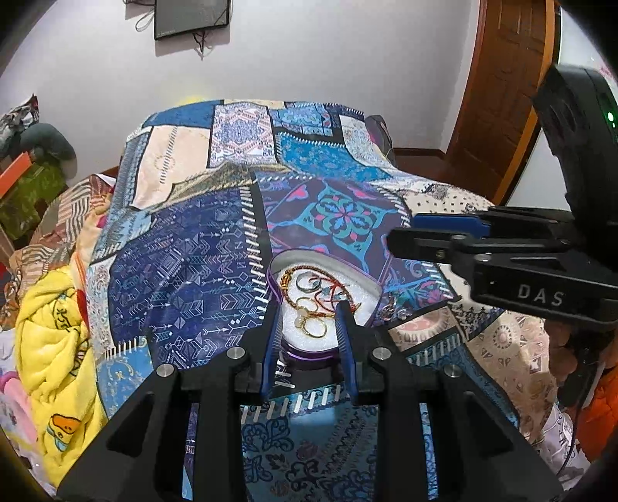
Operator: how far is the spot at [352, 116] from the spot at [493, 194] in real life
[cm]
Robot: 152.5 cm
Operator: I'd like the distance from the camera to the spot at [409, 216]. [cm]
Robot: 31.1 cm
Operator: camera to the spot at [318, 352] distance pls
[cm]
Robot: 15.9 cm
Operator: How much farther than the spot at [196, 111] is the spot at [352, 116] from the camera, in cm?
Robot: 15.6 cm
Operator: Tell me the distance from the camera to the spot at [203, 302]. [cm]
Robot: 19.6 cm
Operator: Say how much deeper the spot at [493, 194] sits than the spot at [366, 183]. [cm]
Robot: 109.8 cm
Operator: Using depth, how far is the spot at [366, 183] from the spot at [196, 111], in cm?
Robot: 55.9 cm
